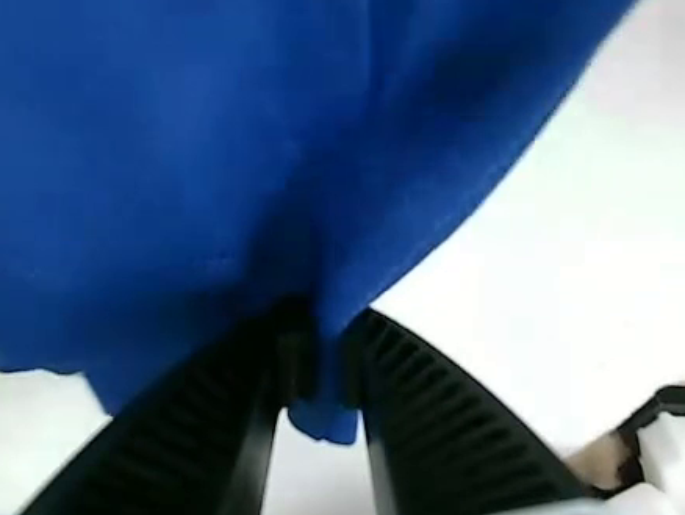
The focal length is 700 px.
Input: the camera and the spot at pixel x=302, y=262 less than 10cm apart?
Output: No.
